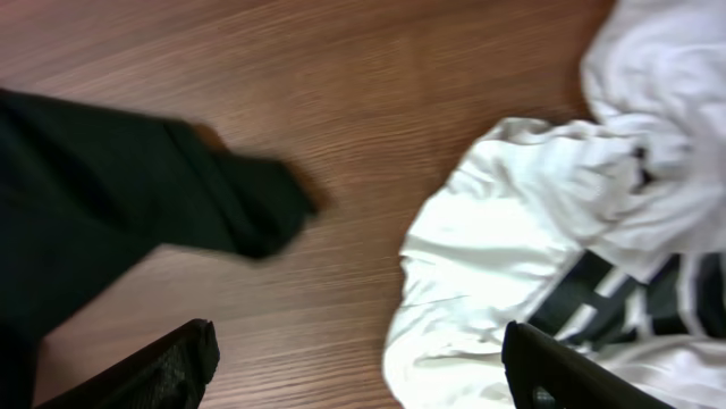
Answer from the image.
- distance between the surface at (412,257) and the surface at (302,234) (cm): 8.8
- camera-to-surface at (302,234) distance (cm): 29.2
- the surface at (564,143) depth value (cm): 24.7
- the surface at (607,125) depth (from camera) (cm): 24.6
